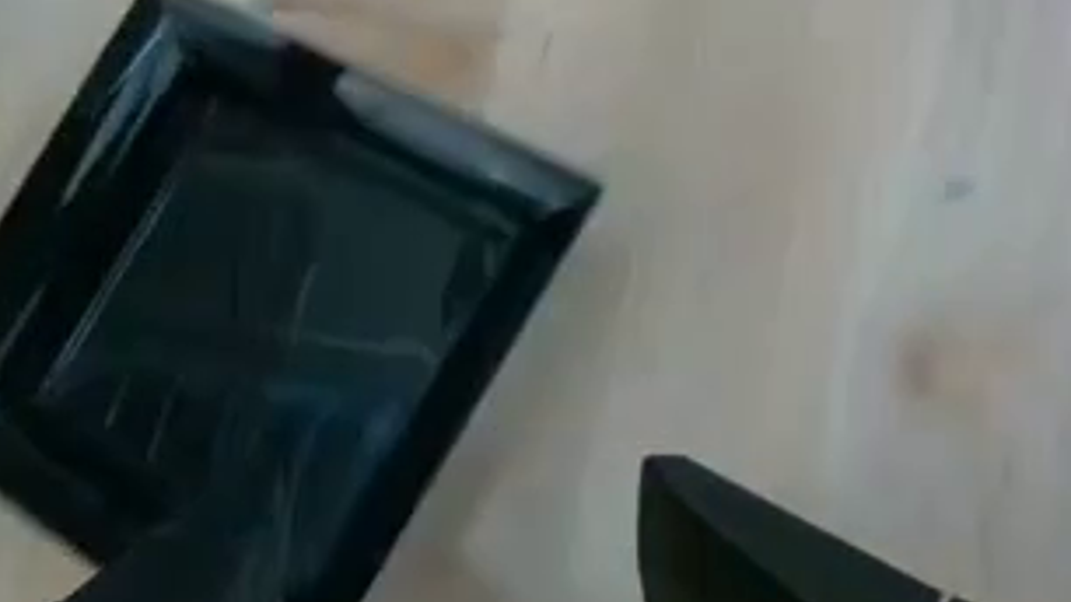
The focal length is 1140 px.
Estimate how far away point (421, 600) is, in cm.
12.7
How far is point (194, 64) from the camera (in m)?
0.137
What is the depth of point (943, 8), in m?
0.125
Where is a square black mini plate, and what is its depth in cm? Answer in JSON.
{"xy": [264, 267], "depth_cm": 13.0}
